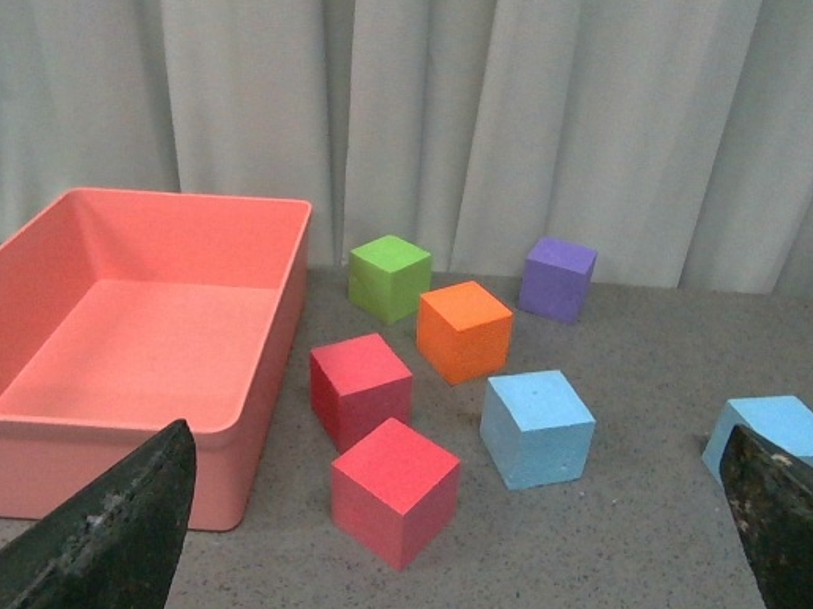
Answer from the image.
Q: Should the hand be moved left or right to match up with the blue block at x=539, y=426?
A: Hmm, right.
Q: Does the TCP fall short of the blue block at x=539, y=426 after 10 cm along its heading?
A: yes
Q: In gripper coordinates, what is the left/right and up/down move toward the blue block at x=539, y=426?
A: Go 8.9 cm to the right and 20.7 cm down.
